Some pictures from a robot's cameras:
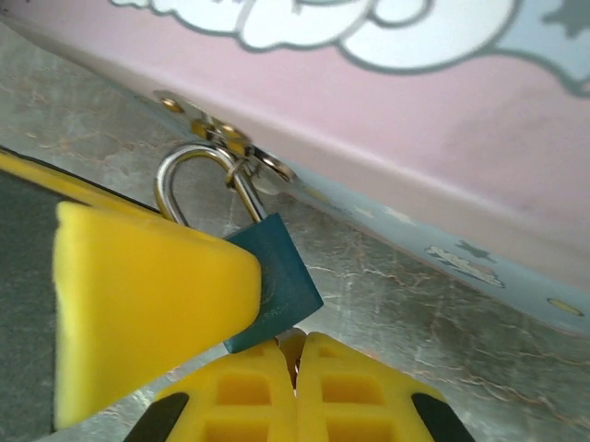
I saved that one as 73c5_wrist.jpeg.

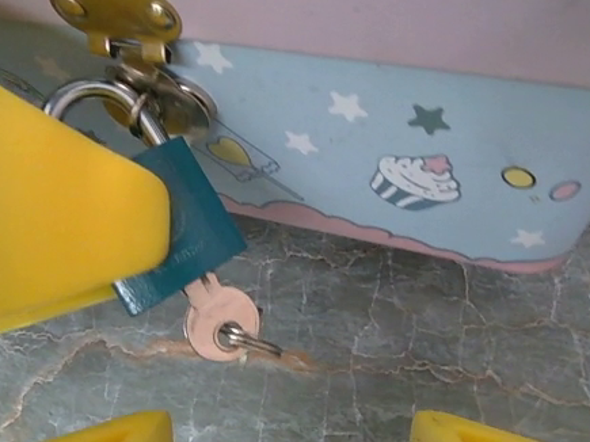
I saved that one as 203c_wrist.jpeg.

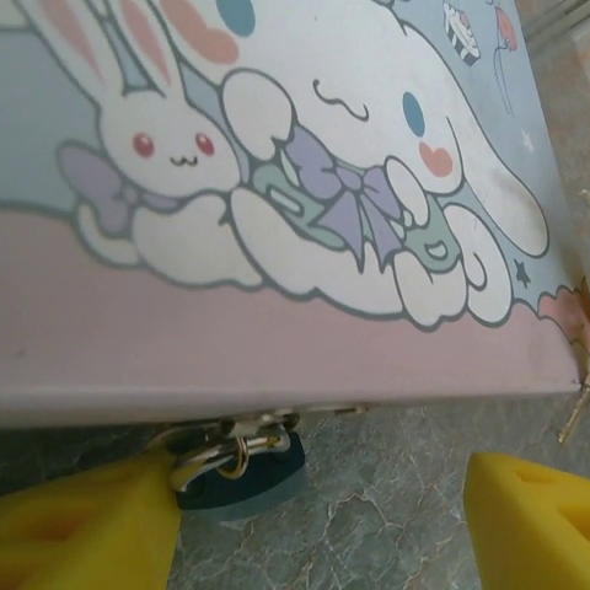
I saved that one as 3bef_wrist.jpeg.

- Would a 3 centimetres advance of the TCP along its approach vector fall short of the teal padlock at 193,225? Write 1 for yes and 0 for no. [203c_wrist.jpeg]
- 0
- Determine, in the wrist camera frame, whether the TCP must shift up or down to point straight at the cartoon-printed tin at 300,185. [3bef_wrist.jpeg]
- Up, as the camera sees it.
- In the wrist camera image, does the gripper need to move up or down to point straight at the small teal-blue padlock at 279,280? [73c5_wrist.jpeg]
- Up, as the camera sees it.
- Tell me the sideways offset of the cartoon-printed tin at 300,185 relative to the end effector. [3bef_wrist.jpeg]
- Around 0.3 centimetres left.
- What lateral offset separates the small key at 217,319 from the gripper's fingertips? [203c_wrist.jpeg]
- Best guess: 1.4 centimetres left.
